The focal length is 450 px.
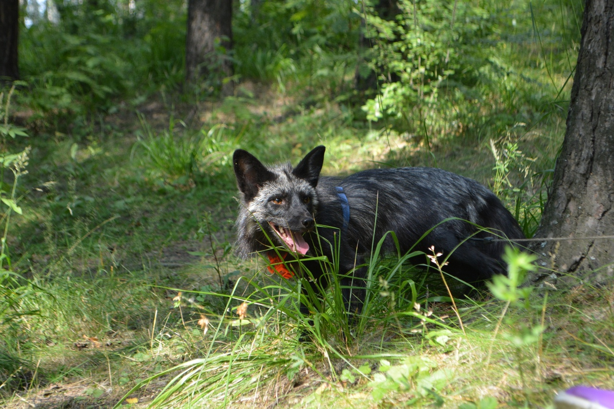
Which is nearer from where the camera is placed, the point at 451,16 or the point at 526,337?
the point at 526,337

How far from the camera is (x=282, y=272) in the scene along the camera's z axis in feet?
11.4

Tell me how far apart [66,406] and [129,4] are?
17288 millimetres

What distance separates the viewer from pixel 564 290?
2.77 metres

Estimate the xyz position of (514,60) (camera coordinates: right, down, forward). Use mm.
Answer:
(3662, -2540, 7977)

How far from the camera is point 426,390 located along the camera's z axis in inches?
79.8

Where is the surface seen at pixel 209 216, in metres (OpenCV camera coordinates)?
(-1.09, 0.13, 5.09)

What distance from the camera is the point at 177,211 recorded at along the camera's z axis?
598 cm

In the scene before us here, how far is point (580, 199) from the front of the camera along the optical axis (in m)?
2.92

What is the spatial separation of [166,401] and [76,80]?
786 cm

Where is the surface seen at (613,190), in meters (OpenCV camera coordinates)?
(1.88, -0.09, 2.77)

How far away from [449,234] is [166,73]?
763 centimetres

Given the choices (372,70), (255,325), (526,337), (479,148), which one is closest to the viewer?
(526,337)

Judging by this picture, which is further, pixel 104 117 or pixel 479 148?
pixel 104 117

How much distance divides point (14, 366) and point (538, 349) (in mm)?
3237

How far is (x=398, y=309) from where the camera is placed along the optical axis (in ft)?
9.59

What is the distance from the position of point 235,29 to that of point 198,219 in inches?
283

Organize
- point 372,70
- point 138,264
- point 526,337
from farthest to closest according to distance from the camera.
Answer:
point 372,70 > point 138,264 > point 526,337

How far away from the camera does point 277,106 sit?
9055 mm

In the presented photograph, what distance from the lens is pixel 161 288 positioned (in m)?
4.29

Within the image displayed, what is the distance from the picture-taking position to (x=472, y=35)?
6023 millimetres

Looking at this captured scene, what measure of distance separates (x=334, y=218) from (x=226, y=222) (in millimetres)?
2352

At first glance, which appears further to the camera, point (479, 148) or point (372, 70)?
point (372, 70)
